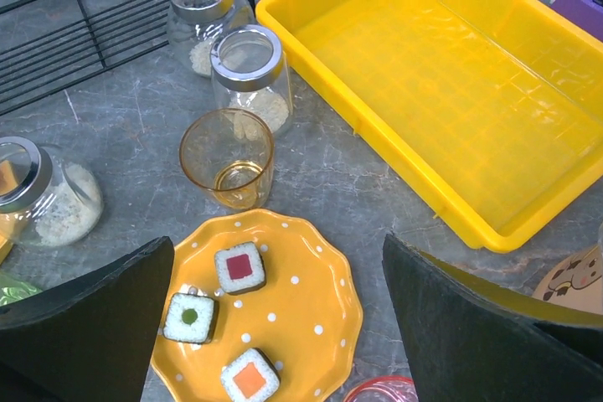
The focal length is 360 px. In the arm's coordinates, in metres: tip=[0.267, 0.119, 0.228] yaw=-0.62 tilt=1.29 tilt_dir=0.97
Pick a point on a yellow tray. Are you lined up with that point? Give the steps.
Yellow tray: at (477, 88)
Where the gripper would land, going straight down: (293, 307)
Gap right in the picture ≈ 0.222 m
Gap up in the picture ≈ 0.246 m
Picture right, in the arm's axes = (cos(yaw), sin(yaw)) = (cos(-0.62), sin(-0.62)) = (0.814, -0.581)
Picture up, in the arm's axes = (-sin(yaw), cos(yaw)) = (0.581, 0.814)
Move = gap right · picture right + gap up · picture up = 0.222 · (0.814, -0.581) + 0.246 · (0.581, 0.814) = (0.324, 0.071) m
New position = tip + move = (0.267, 0.119) + (0.324, 0.071) = (0.591, 0.190) m
Length of the move = √(0.324² + 0.071²) = 0.332 m
Lined up (within 0.02 m)? 0.332 ≥ 0.02, so no
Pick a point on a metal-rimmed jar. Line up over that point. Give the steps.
Metal-rimmed jar: at (250, 69)
Where the gripper would land, going straight down: (293, 307)
Gap right in the picture ≈ -0.032 m
Gap up in the picture ≈ 0.201 m
Picture right, in the arm's axes = (cos(yaw), sin(yaw)) = (cos(-0.62), sin(-0.62)) = (0.814, -0.581)
Picture up, in the arm's axes = (-sin(yaw), cos(yaw)) = (0.581, 0.814)
Move = gap right · picture right + gap up · picture up = -0.032 · (0.814, -0.581) + 0.201 · (0.581, 0.814) = (0.091, 0.182) m
New position = tip + move = (0.267, 0.119) + (0.091, 0.182) = (0.358, 0.301) m
Length of the move = √(0.091² + 0.182²) = 0.203 m
Already lined up (within 0.02 m)? 0.203 ≥ 0.02, so no
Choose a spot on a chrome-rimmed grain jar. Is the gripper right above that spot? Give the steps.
Chrome-rimmed grain jar: at (201, 18)
Where the gripper would land, going straight down: (293, 307)
Gap right in the picture ≈ -0.087 m
Gap up in the picture ≈ 0.279 m
Picture right, in the arm's axes = (cos(yaw), sin(yaw)) = (cos(-0.62), sin(-0.62)) = (0.814, -0.581)
Picture up, in the arm's axes = (-sin(yaw), cos(yaw)) = (0.581, 0.814)
Move = gap right · picture right + gap up · picture up = -0.087 · (0.814, -0.581) + 0.279 · (0.581, 0.814) = (0.091, 0.278) m
New position = tip + move = (0.267, 0.119) + (0.091, 0.278) = (0.358, 0.397) m
Length of the move = √(0.091² + 0.278²) = 0.293 m
Lined up (within 0.02 m)? 0.293 ≥ 0.02, so no
